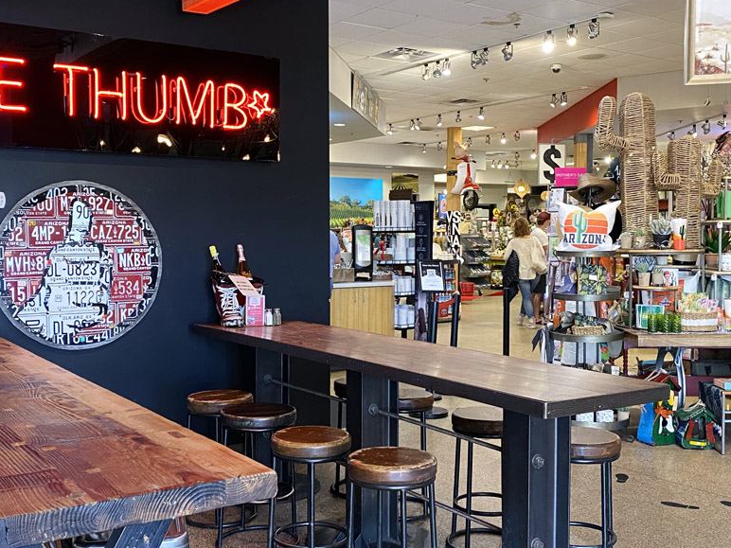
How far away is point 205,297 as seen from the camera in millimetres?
4841

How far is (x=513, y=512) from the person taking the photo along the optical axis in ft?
9.35

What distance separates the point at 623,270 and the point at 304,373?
2.65m

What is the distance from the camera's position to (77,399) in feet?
8.41

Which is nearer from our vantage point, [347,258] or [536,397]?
[536,397]

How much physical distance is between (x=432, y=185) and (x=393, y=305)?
14.8 metres

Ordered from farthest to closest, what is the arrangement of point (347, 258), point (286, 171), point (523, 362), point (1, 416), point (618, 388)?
point (347, 258) → point (286, 171) → point (523, 362) → point (618, 388) → point (1, 416)

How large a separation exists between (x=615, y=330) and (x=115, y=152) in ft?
11.1

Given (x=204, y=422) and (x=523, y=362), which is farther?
(x=204, y=422)

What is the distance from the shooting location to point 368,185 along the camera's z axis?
74.5ft

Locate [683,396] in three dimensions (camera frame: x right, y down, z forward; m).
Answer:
(2.19, 0.84, 5.73)

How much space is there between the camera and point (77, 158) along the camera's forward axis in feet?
14.5

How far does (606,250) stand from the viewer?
18.5 feet

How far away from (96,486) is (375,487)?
124cm

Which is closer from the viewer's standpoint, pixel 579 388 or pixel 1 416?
pixel 1 416

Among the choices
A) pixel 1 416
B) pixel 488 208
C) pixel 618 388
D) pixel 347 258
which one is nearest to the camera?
pixel 1 416

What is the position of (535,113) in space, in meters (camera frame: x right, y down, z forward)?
(2.94, -2.78, 14.44)

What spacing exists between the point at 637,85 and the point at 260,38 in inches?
290

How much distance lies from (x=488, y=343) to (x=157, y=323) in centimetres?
648

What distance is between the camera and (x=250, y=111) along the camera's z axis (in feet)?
16.1

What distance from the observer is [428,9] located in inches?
308

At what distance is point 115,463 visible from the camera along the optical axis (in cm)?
188

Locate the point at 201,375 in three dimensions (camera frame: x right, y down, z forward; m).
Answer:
(-0.96, 0.59, 4.84)
